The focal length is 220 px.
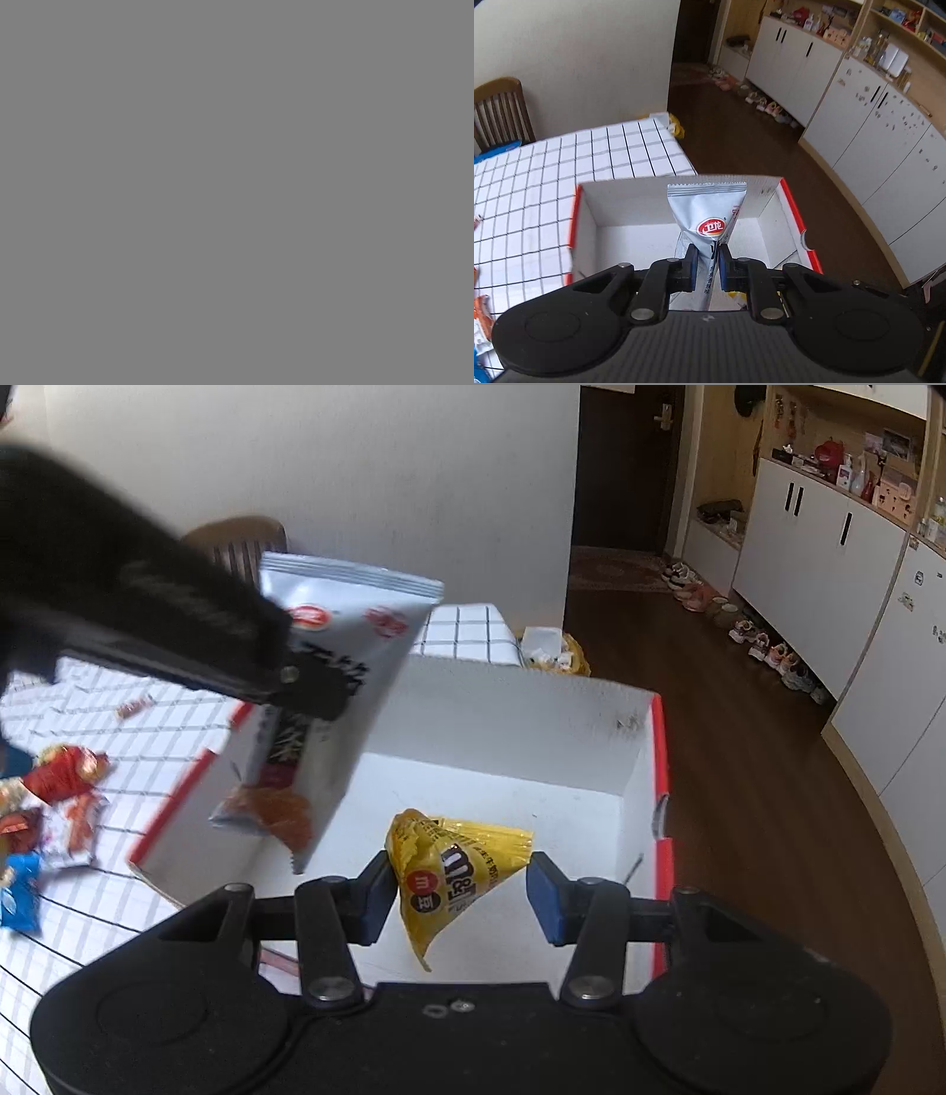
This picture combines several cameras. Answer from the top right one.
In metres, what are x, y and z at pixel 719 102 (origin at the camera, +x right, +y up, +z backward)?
(0.109, 0.915, -2.037)

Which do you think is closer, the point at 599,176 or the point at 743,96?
the point at 599,176

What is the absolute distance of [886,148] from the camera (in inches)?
43.24

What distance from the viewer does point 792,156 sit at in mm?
1714

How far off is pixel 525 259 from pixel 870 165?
1.786 m

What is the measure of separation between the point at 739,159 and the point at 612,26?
1.195 metres

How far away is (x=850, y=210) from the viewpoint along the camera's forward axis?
146.5 cm

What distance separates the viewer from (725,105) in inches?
79.44

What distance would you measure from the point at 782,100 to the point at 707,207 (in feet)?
6.710

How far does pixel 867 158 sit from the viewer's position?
4.142ft

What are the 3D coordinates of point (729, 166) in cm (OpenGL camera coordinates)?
(14.7, 20.7, -150.9)

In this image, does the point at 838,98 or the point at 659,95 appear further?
the point at 838,98

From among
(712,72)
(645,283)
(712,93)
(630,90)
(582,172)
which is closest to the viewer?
(645,283)

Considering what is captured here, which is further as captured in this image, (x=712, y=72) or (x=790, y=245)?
(x=712, y=72)

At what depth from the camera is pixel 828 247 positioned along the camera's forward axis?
122.4 centimetres

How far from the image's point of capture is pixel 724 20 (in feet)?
6.685

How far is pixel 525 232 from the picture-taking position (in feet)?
0.893

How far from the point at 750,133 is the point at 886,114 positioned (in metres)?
1.133

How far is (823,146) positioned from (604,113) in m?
1.600

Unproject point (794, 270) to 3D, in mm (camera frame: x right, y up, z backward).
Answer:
(38, -33, -89)

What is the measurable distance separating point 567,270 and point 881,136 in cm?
169.7

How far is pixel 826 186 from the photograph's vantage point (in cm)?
156.4

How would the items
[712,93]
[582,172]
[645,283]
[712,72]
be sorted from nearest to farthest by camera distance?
1. [645,283]
2. [582,172]
3. [712,93]
4. [712,72]
